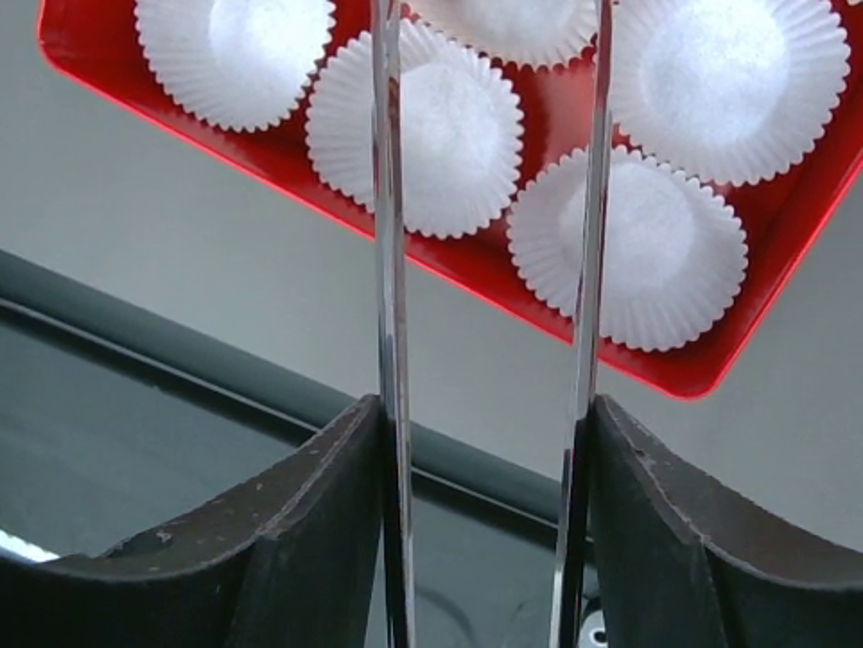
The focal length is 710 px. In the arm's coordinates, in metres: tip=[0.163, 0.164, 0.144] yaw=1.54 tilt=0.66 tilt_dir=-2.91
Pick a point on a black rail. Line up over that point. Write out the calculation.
Black rail: at (110, 324)
Going straight down, the gripper lands at: (544, 307)
Gap right in the picture: about -0.217 m
Gap up in the picture: about -0.034 m
Picture right, in the arm's axes = (cos(yaw), sin(yaw)) = (cos(1.54), sin(1.54)) = (0.031, 1.000)
Picture up, in the arm's axes = (-sin(yaw), cos(yaw)) = (-1.000, 0.031)
Move = gap right * picture right + gap up * picture up = -0.217 * (0.031, 1.000) + (-0.034) * (-1.000, 0.031) = (0.027, -0.218) m
Goal = tip + move = (0.163, 0.164) + (0.027, -0.218) = (0.190, -0.054) m
Distance to move = sqrt(0.027^2 + (-0.218)^2) = 0.220 m
Already lined up (within 0.02 m)? 0.220 >= 0.02, so no
